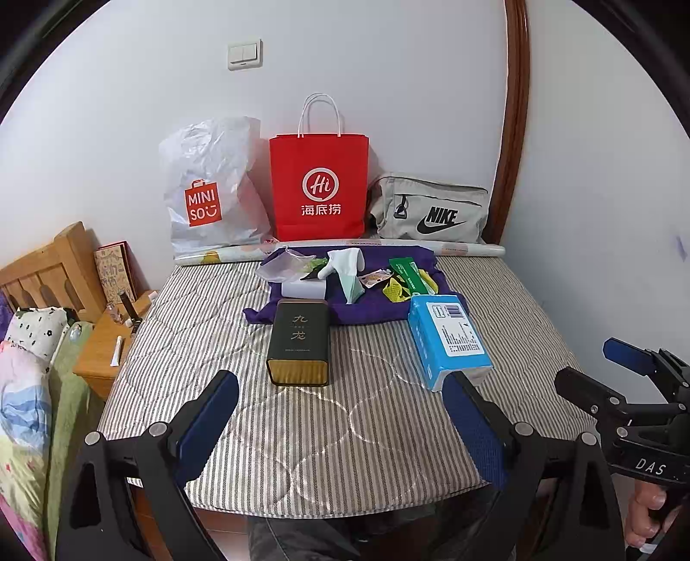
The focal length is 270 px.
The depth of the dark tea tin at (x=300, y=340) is 34.3 centimetres.
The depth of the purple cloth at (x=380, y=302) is 44.9 centimetres.
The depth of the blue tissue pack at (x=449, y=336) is 35.9 centimetres.
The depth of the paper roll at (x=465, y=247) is 64.8 centimetres.
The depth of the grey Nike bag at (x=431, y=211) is 62.5 centimetres.
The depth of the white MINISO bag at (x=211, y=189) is 49.3 centimetres.
